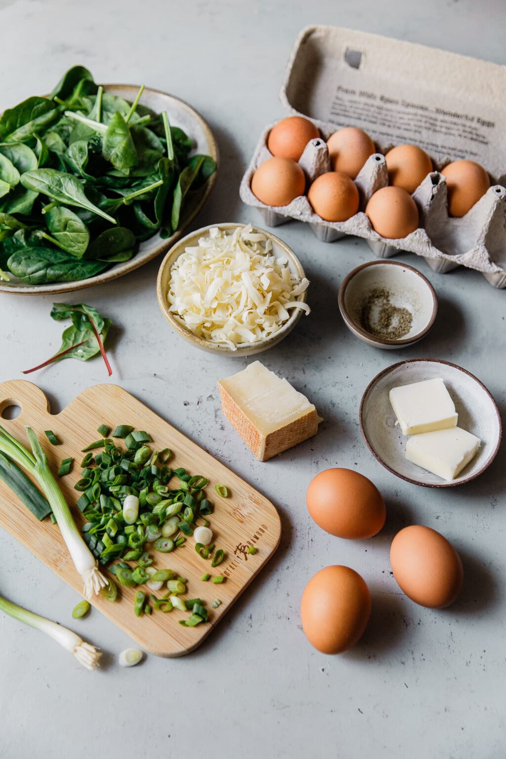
Input: Estimate the real-world distance between pixel <318, 94> and the brown egg located at <334, 609>. Use cm. Return JSON.
Output: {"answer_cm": 46.1}
Input: What's the depth of the small bowl of ground pepper located at <388, 304> in this frame? Use cm. Return JSON.
Output: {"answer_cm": 64.4}
Input: Give me the range from the camera to the bowl of shredded cheese located at <231, 288>. Use cm. Return JSON.
Output: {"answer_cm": 60.0}
Input: In terms of distance to the camera, which is greater: the brown egg located at <334, 609> or the white ceramic bowl located at <206, 343>? Return JSON.
Output: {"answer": "white ceramic bowl"}
Input: Give me the depth of the bowl of butter located at <431, 422>. Use cm. Return JSON.
Output: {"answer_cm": 57.6}
Input: What's the range from the camera to pixel <318, 94>? Use cm. Return JSON.
Output: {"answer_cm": 73.8}
Input: Which sits in front relative to the camera, pixel <478, 179> or pixel <283, 581>? Return JSON.
Output: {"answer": "pixel <283, 581>"}
Input: From where this photo was taken, how far away is pixel <409, 111>? Use cm. Return JSON.
Output: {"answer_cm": 72.7}
